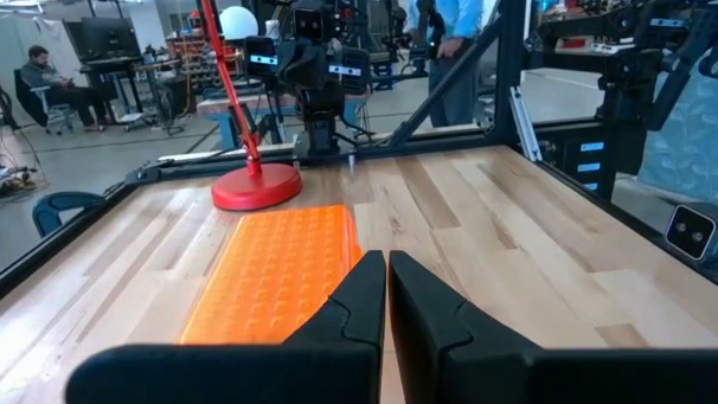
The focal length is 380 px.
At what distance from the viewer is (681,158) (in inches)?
92.13

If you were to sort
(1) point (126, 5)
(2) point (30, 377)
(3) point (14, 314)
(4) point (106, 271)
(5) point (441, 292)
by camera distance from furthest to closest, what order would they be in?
(1) point (126, 5) > (4) point (106, 271) > (3) point (14, 314) > (2) point (30, 377) > (5) point (441, 292)

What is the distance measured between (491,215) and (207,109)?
1.58 metres

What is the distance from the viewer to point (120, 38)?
15.080 feet

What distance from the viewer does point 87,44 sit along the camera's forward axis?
4418 mm

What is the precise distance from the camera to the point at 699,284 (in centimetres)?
35.3

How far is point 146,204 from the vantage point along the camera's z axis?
0.66m

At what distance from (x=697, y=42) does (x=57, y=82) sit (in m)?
5.71

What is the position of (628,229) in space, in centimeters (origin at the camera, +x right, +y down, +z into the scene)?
(32.0, 3.2, 45.3)

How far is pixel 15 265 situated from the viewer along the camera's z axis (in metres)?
0.47

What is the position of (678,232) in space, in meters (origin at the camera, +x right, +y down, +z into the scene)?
(0.324, 0.031, 0.387)

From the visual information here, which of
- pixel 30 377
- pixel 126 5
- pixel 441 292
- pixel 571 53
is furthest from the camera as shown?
pixel 126 5

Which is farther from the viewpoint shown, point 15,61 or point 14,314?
point 15,61

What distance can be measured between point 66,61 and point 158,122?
1.16 metres

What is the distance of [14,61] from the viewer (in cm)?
413.6

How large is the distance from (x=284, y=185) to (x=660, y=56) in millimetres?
746

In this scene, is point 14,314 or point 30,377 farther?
point 14,314

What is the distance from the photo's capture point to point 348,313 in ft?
0.23

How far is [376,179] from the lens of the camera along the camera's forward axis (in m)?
0.67

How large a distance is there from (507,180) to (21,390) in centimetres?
63.1

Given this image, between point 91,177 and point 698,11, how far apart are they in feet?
13.19

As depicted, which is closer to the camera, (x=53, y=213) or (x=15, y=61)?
(x=53, y=213)

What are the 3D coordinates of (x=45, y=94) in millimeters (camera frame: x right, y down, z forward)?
(-3651, -1256, 4394)
